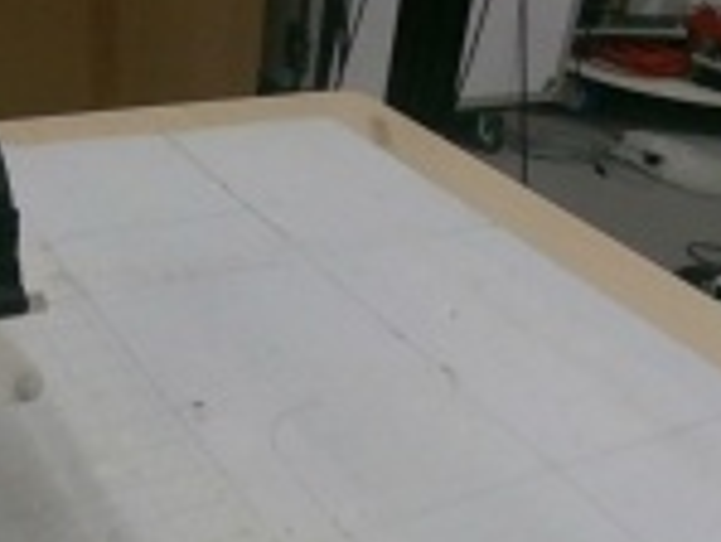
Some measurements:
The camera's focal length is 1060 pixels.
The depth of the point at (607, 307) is 567 mm.
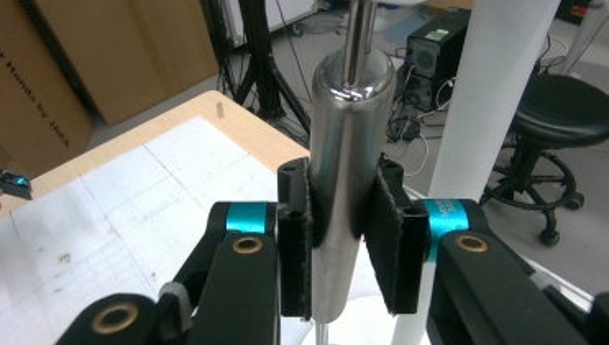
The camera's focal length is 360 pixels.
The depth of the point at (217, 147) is 697 mm.
